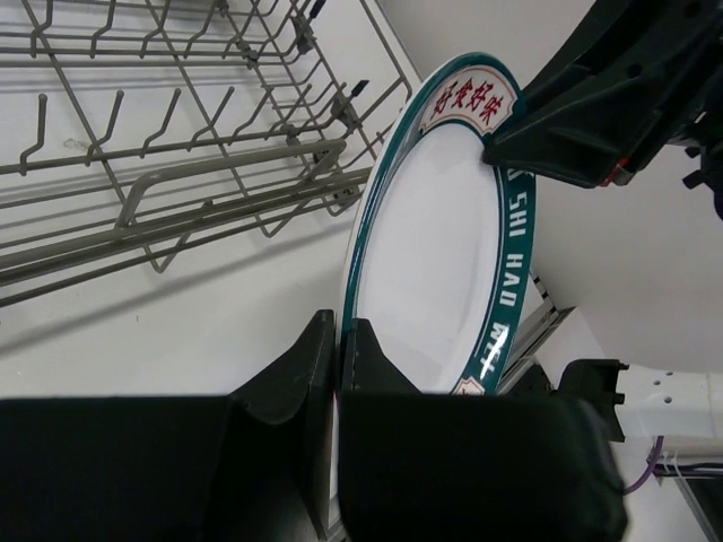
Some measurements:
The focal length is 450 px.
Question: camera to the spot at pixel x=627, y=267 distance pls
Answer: 0.704 m

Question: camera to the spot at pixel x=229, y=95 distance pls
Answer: 0.461 m

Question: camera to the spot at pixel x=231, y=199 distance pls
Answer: 0.445 m

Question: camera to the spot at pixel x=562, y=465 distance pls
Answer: 0.030 m

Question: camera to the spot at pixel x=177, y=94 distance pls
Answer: 0.425 m

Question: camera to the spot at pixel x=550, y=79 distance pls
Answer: 0.234 m

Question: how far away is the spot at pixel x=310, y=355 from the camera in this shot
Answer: 0.103 m

